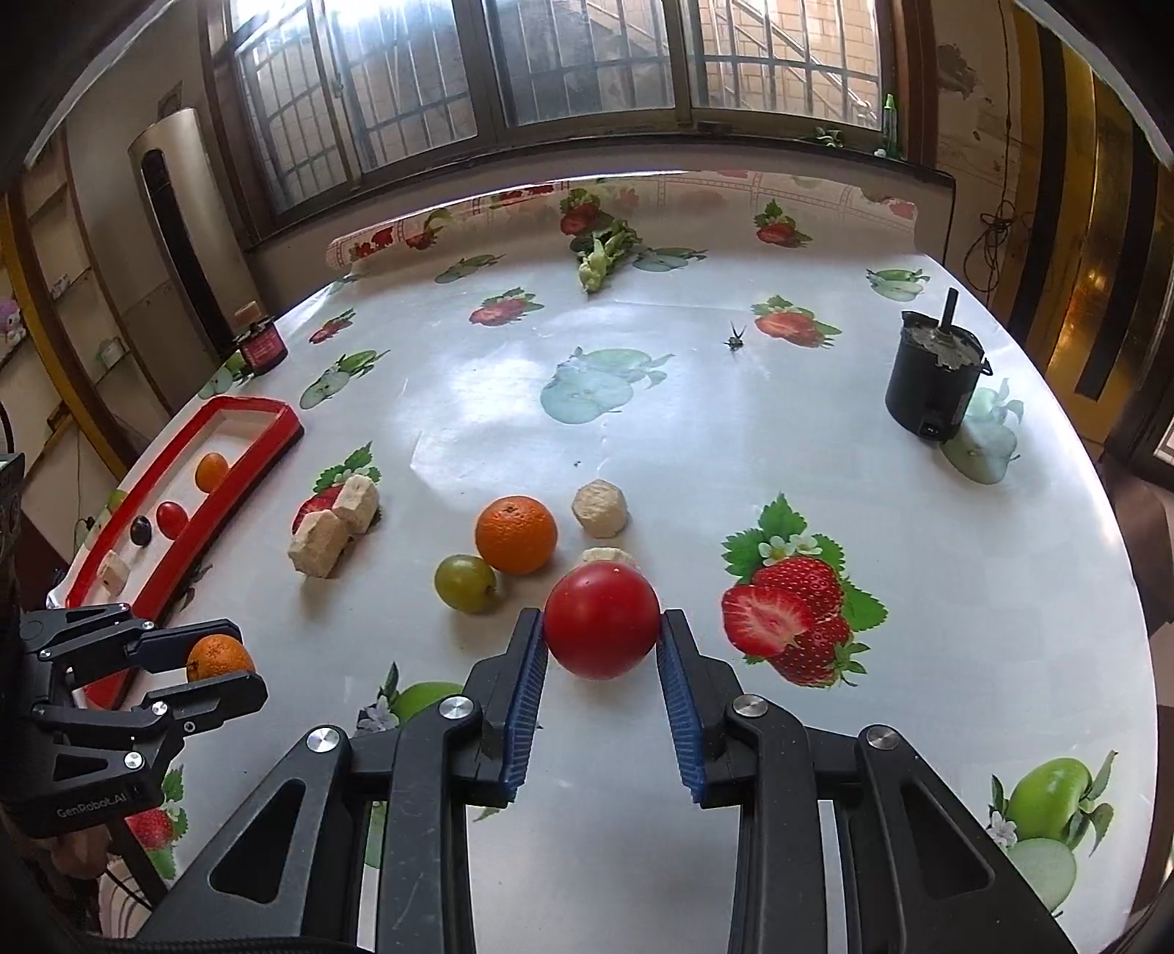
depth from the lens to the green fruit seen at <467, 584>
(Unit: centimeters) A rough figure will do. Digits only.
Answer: 18
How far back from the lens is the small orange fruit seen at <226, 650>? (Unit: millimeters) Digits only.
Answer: 130
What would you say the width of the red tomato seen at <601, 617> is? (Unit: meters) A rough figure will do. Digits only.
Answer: 0.03
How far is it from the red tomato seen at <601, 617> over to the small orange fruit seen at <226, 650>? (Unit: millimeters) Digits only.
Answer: 158
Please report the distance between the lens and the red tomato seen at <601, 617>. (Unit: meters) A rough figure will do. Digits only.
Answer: 0.11
